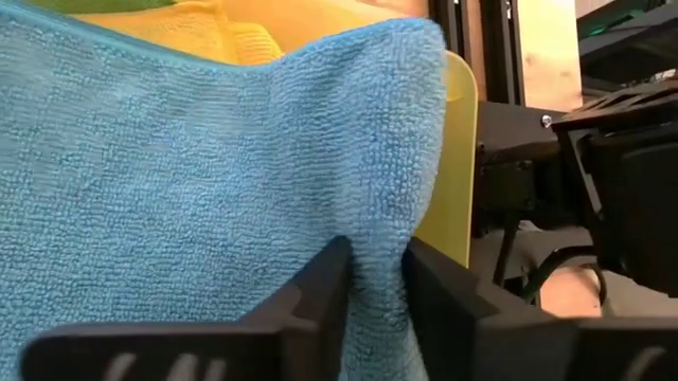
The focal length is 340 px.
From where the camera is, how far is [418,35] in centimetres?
10.7

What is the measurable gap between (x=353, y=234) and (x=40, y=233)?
0.378 feet

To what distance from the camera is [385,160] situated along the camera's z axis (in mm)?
102

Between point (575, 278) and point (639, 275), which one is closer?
point (639, 275)

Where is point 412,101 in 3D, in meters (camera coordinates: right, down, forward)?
(0.021, -0.028, 0.105)

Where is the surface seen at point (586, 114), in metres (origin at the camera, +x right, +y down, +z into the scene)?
(0.111, -0.035, 0.156)

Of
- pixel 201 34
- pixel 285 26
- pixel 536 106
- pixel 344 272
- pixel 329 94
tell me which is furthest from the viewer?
pixel 536 106

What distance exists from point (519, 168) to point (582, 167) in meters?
0.040

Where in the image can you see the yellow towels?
[245,37]

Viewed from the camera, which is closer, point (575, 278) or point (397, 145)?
point (397, 145)

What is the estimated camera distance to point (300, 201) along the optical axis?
124mm

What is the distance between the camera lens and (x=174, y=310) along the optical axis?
0.409 feet

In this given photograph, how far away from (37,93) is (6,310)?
80mm

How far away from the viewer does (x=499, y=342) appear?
5.2 cm

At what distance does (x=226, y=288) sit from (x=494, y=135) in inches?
8.16

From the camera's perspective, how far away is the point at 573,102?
32.8 cm

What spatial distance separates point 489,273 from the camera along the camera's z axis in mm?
233

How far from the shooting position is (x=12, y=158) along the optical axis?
12.7cm

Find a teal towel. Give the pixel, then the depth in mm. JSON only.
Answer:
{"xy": [213, 180], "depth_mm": 133}
